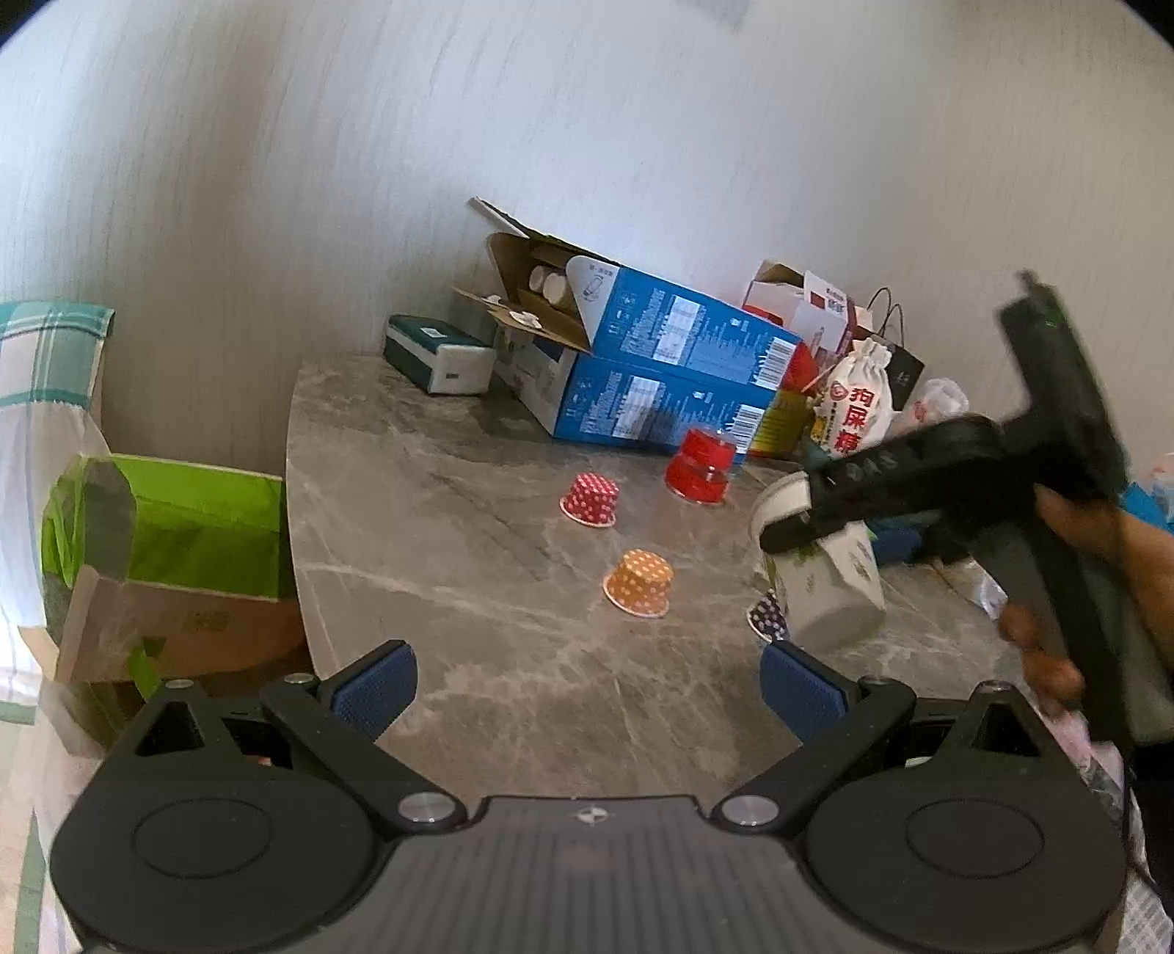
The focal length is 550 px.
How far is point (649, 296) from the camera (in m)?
0.552
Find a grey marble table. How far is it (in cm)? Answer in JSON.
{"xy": [456, 514], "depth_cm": 41.7}
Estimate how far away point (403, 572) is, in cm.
33.6
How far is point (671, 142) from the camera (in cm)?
70.9
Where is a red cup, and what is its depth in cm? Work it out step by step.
Location: (701, 467)
Edges: (689, 500), (712, 431)
Size in pixels = sqrt((712 - 689)**2 + (500 - 431)**2) = 73 px
Real size ~ 7.8 cm
Depth = focal length * real size / size in pixels = 550 * 7.8 / 73 = 58.8 cm
